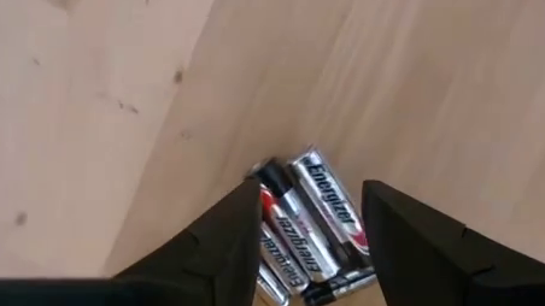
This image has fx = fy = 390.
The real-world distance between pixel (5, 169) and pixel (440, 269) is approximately sixteen centimetres.
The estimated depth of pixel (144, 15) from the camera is fourteen centimetres.
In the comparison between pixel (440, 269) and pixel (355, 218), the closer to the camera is pixel (440, 269).
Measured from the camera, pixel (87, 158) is fifteen centimetres away.
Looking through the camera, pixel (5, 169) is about fifteen centimetres away.
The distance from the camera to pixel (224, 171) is fifteen centimetres.
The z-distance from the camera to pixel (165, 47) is fourteen centimetres.
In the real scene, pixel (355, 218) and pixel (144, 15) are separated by eleven centimetres, point to point.
